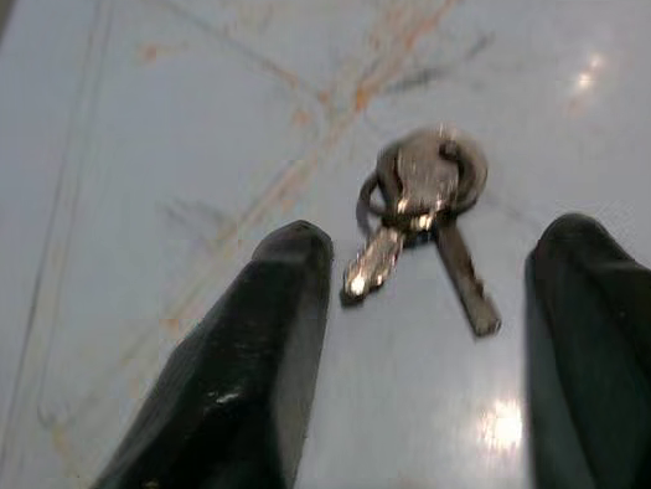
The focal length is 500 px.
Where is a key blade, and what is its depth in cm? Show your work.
Position in the image: (480, 309)
Endpoints: (441, 221), (490, 334)
Apparent span = sqrt((490 - 441)^2 + (334 - 221)^2) = 123 px
True span ≈ 2.6 cm
Depth = focal length * true span / apparent span = 500 * 2.6 / 123 = 10.6 cm
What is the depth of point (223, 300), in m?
0.082
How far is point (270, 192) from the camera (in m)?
0.117
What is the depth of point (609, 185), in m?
0.117
